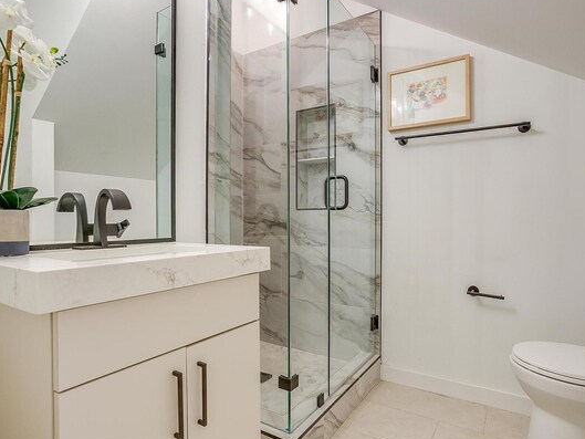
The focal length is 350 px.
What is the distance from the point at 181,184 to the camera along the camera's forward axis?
1.56 meters

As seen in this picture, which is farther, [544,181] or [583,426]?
[544,181]

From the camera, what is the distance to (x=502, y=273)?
1925 millimetres

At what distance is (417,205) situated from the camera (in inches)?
85.3

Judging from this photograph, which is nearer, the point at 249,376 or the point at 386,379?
the point at 249,376

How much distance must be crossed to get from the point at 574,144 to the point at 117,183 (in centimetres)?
211

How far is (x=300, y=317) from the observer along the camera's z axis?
184cm

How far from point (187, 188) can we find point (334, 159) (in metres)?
0.86

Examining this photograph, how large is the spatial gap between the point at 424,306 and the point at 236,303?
4.92 feet

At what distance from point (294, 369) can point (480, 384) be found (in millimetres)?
1130

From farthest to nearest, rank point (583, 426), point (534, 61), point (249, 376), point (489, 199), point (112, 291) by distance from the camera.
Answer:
point (489, 199)
point (534, 61)
point (583, 426)
point (249, 376)
point (112, 291)

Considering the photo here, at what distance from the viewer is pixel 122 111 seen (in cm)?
135

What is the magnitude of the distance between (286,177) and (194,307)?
99 cm

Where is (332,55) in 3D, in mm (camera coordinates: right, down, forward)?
(217, -891, 1917)

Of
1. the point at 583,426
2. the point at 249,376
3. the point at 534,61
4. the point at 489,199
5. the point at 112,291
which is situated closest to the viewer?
the point at 112,291

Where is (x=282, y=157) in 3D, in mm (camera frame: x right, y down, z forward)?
(-54, -341, 1945)

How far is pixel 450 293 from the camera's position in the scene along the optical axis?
207 cm

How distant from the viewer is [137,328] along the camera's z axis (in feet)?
2.64

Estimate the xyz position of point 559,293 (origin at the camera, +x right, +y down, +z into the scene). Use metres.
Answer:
(1.38, 0.38, 1.79)

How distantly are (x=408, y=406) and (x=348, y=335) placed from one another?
49 cm

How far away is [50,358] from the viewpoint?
68 cm

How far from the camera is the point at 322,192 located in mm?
1926
